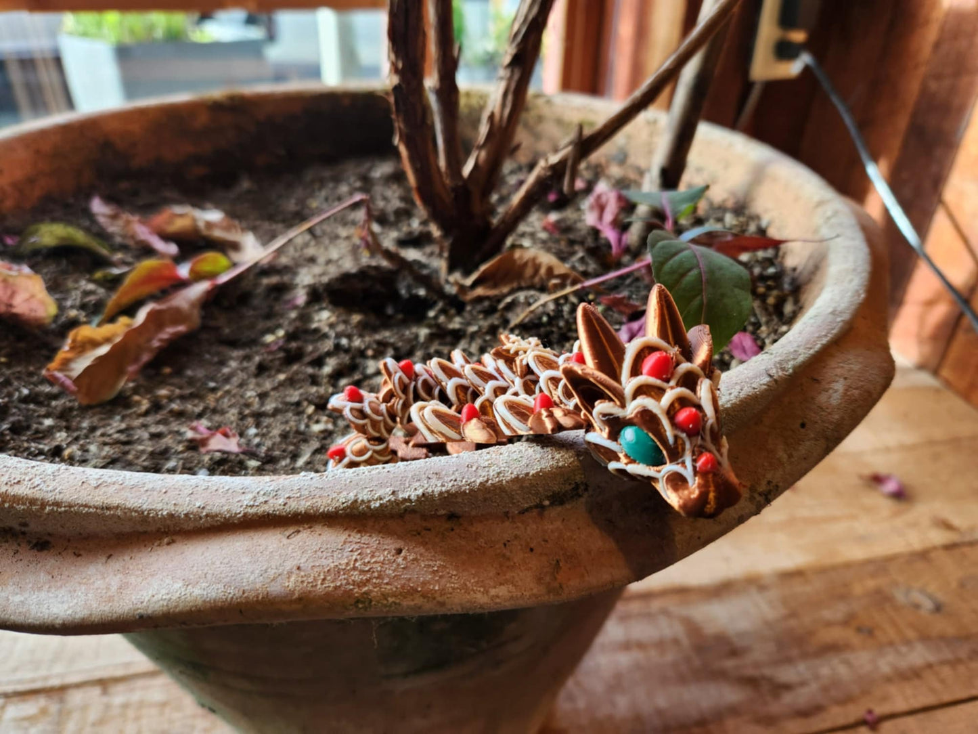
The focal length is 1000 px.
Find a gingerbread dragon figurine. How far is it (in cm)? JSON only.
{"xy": [562, 393], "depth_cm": 34.0}
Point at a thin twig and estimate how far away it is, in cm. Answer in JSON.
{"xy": [290, 237], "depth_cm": 50.7}
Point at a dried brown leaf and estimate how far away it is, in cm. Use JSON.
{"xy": [122, 345], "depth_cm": 45.4}
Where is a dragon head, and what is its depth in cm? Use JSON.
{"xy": [654, 406], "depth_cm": 31.3}
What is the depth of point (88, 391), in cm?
43.6
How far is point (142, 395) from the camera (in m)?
0.447
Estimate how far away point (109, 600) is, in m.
0.331
